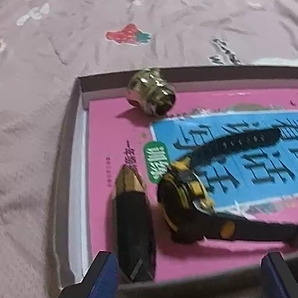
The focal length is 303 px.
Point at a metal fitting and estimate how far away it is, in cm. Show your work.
Location: (152, 92)
Edge pixels: (130, 78), (174, 105)
Size in the image = √((174 - 130)² + (105 - 78)²) = 52 px
Real size ≈ 4.8 cm
Depth = focal length · real size / size in the image = 303 · 4.8 / 52 = 28.0 cm
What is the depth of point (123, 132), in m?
0.27
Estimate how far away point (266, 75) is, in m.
0.33
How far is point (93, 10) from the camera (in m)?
0.49
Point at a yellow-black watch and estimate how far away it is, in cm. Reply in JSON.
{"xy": [192, 201], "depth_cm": 16.6}
